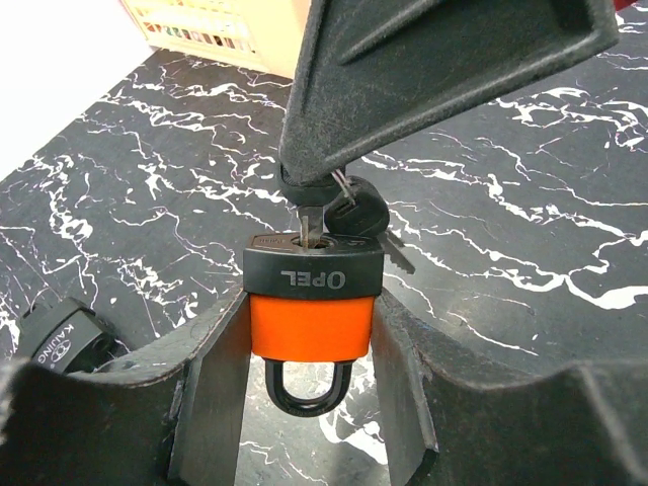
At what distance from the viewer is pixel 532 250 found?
0.840ft

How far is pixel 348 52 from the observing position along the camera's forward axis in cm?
9.4

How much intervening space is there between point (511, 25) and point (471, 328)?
0.192 m

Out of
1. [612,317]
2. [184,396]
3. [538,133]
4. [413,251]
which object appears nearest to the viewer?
[184,396]

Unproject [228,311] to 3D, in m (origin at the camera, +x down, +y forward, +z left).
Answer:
(0.019, 0.113, 0.025)

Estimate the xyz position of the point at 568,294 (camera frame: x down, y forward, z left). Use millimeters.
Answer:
(29, 236, -151)

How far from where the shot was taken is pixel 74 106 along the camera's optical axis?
20.25 inches

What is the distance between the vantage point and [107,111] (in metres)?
0.496

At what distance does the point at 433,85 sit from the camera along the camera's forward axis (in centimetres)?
9.2

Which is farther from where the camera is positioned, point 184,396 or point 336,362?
point 336,362

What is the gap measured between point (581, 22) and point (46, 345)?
338 millimetres

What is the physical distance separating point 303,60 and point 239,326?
0.074m

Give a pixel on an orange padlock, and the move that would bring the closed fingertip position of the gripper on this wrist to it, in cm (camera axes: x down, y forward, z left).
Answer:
(314, 309), offset (0.2, -2.1, -0.1)

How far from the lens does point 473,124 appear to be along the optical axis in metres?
0.329

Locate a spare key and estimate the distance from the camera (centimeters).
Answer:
(356, 216), 14.8 centimeters

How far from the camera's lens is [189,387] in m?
0.072

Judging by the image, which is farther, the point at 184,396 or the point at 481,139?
the point at 481,139

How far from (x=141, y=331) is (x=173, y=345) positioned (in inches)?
9.39

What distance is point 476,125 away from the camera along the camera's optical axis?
12.88 inches
